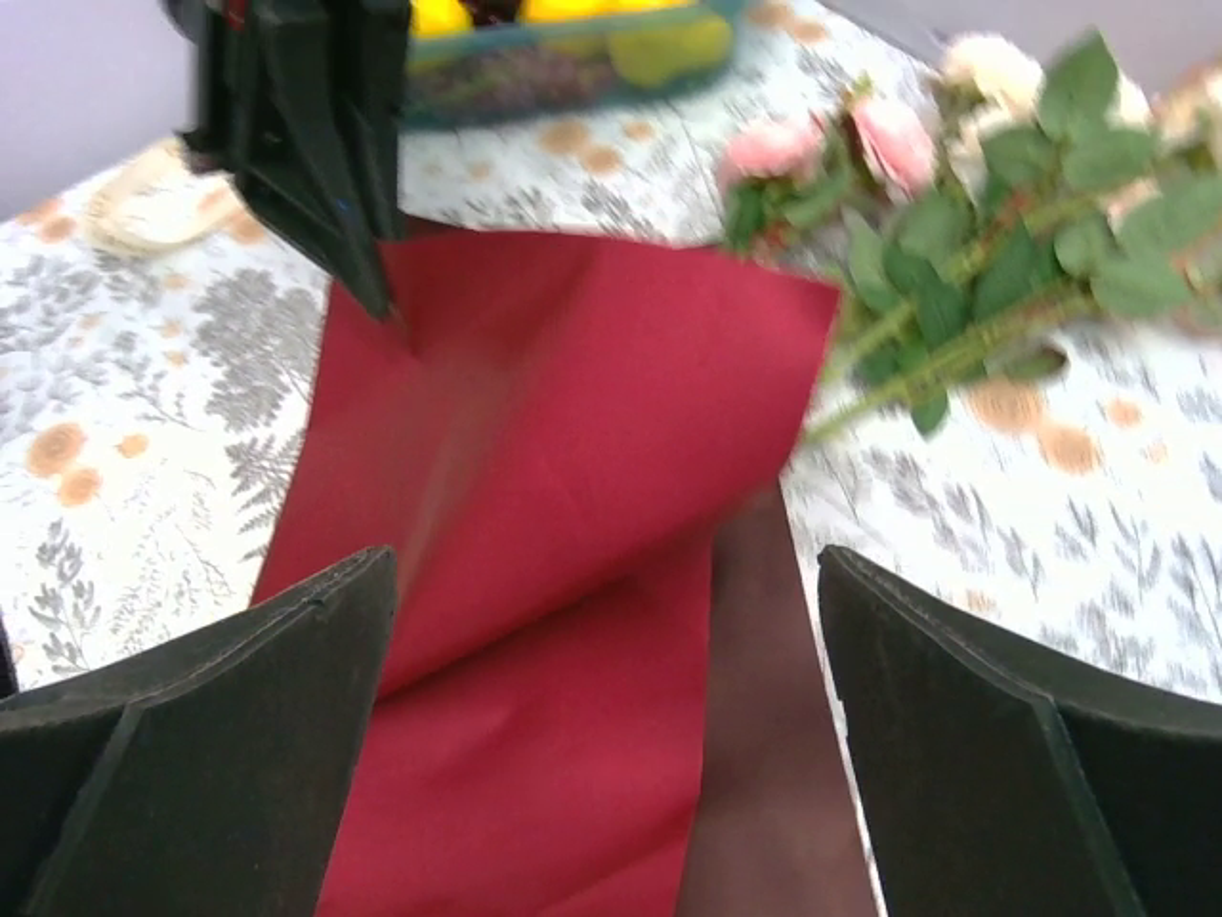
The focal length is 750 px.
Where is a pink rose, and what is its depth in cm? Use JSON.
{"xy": [902, 153], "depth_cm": 43.0}
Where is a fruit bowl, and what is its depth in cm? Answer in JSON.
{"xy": [493, 62], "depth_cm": 52.0}
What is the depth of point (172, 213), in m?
0.57
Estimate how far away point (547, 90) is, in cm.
54.7
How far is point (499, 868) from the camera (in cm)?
30.1
